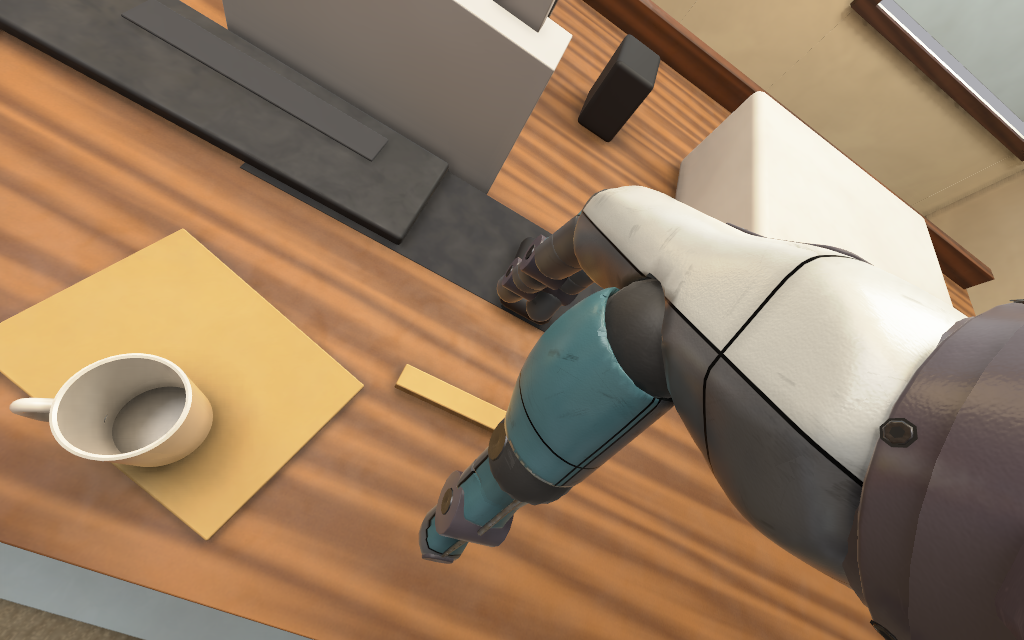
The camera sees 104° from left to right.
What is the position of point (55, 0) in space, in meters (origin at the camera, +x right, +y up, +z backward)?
(-0.565, 0.395, -0.497)

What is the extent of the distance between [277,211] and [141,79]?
0.222 metres

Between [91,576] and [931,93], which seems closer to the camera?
[91,576]

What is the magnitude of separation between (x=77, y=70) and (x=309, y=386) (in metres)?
0.487

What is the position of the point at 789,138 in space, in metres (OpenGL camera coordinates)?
(0.528, 0.345, -0.763)

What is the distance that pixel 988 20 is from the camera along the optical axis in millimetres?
1989

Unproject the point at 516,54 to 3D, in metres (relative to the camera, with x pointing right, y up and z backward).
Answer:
(0.005, 0.324, -0.490)

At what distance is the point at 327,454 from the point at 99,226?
0.355 m

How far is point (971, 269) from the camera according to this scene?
4.557 ft

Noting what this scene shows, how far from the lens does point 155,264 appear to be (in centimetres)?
44.4

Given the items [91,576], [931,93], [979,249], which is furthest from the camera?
[979,249]

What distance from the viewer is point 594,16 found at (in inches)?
43.58

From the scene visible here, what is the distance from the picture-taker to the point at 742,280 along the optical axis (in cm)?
7.8

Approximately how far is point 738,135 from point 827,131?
8.517 feet

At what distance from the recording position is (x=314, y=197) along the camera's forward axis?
1.802 ft

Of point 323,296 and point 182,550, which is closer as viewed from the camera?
point 182,550

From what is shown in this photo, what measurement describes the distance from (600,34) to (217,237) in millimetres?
1075

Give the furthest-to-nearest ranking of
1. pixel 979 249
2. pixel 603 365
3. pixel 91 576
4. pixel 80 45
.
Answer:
pixel 979 249 → pixel 91 576 → pixel 80 45 → pixel 603 365

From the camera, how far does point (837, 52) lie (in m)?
2.284

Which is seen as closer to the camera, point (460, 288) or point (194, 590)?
point (194, 590)

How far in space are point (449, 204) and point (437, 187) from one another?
3.5cm

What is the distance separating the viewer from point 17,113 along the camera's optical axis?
45.2 centimetres

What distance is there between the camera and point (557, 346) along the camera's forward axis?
0.105m
